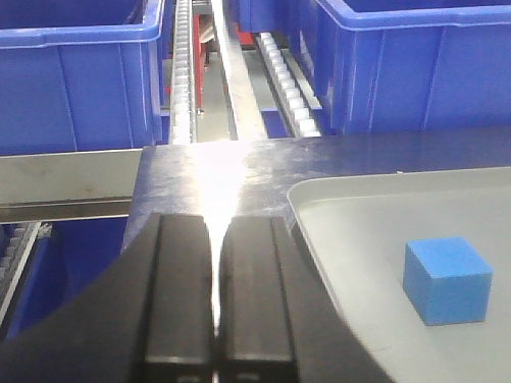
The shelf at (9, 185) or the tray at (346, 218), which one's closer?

the tray

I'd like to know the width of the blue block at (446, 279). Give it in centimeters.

4.5 cm

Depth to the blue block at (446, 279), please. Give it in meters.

0.260 m

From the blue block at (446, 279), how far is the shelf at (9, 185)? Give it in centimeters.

50.8 cm

